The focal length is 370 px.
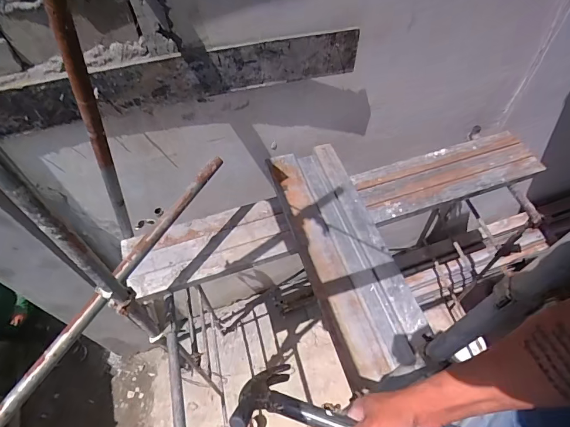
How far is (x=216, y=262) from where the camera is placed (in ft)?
5.196

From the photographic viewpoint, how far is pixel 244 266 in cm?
161.5

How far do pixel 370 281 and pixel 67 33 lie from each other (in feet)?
4.155

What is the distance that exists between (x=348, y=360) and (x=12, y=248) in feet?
5.566

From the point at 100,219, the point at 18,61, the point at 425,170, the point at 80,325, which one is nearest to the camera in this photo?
the point at 80,325

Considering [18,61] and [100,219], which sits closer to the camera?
[18,61]

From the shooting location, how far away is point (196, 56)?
4.602 feet

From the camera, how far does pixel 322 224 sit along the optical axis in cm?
162.5

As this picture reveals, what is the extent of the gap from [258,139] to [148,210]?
27.72 inches

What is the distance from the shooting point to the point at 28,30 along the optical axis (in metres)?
1.210

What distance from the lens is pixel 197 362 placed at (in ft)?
5.892

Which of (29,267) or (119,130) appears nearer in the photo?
(119,130)

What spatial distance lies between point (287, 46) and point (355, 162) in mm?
844

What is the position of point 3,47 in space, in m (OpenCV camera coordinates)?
(-0.930, -0.548, 1.220)

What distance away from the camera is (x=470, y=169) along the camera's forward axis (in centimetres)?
180.7

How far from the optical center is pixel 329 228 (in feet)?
5.302

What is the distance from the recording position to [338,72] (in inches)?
60.38

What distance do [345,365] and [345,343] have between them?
75 mm

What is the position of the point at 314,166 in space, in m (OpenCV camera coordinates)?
(0.146, -0.231, 1.825)

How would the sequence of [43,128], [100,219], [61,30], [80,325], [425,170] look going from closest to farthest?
[61,30] → [80,325] → [43,128] → [425,170] → [100,219]

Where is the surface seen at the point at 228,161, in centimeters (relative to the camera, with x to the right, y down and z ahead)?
(-28.9, -26.8, 188.7)

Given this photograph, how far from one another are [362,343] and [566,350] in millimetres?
1008
